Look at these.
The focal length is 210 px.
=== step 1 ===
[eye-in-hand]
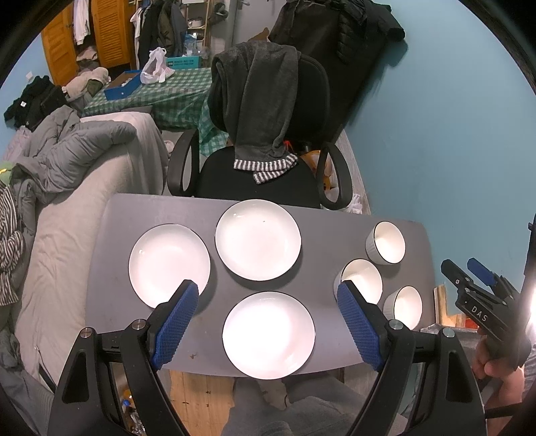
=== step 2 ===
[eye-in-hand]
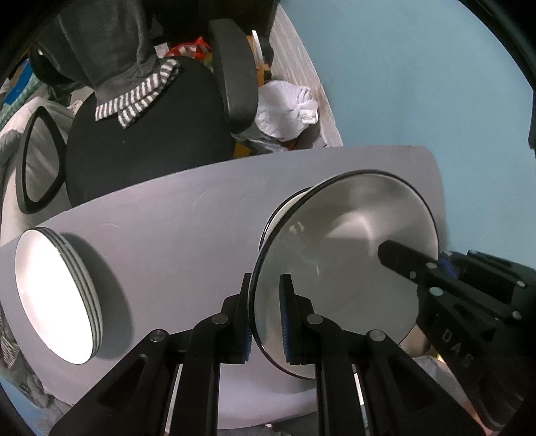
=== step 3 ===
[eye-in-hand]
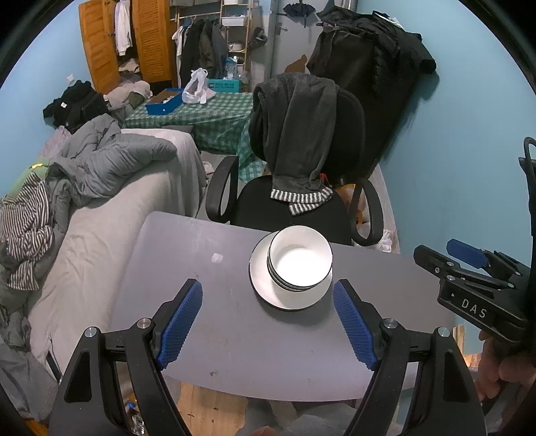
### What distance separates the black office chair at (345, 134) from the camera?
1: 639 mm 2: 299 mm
1

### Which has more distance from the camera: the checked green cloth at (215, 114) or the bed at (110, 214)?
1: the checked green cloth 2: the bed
1

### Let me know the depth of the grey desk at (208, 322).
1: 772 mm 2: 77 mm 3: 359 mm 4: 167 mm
3

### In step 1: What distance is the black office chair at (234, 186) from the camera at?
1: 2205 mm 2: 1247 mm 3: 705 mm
3

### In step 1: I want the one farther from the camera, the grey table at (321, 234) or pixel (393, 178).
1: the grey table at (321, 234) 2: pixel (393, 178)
2

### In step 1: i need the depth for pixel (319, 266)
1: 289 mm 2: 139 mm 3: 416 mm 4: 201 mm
3

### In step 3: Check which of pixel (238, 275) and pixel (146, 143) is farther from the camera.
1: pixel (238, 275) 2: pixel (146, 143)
2

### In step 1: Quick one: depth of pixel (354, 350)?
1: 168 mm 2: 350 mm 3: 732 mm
2

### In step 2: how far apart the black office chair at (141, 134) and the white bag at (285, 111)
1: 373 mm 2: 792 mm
1

